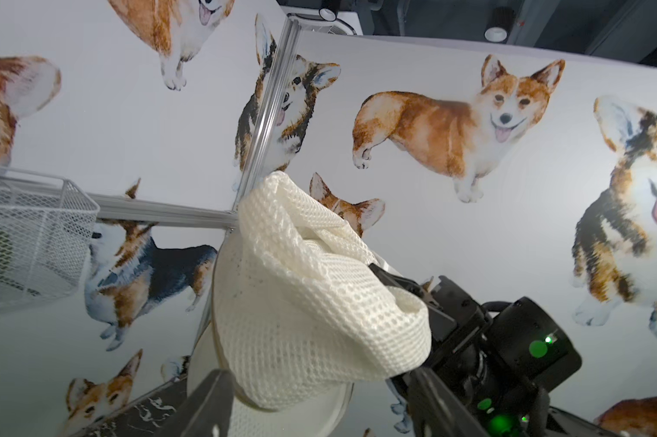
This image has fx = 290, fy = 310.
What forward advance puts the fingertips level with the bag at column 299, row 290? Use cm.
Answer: 4.8 centimetres
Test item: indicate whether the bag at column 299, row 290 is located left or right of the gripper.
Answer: Left
